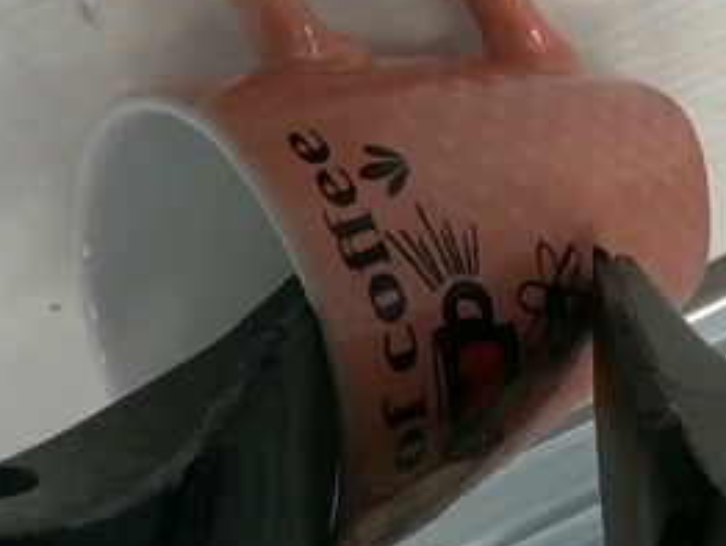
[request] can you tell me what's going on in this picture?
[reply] a pink mug with a white inside is lying on its side between the two dark jaws of a gripper.
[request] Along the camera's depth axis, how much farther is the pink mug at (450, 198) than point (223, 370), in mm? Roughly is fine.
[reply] 28 mm.
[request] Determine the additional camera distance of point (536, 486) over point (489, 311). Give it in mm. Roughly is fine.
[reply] 130 mm.
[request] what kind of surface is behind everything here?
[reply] it's a pale, greyish-white surface with a few small dark marks on it.
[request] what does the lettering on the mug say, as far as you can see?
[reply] the part you can see reads "of coffee" in black letters.
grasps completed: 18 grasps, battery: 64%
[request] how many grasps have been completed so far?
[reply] 18 grasps have been completed.
